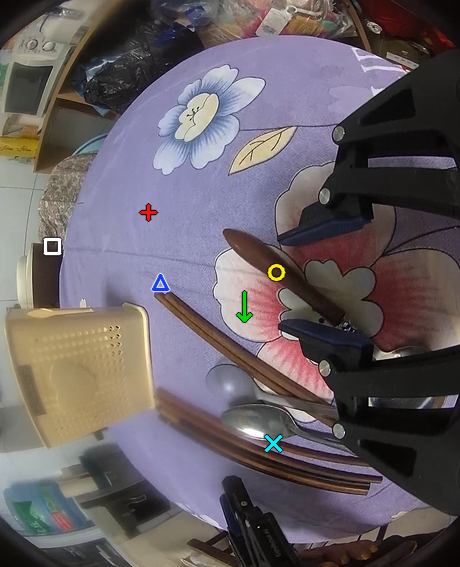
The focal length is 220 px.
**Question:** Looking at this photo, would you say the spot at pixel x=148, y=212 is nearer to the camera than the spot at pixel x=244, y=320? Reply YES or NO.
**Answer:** NO

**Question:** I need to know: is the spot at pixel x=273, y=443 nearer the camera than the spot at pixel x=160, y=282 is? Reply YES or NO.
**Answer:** YES

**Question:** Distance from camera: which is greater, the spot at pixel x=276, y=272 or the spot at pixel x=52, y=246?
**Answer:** The spot at pixel x=52, y=246

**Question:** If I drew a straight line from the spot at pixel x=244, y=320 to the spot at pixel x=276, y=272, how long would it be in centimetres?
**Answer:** ~4.0 cm

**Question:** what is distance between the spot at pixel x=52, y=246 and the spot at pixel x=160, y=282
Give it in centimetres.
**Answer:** ~67.9 cm

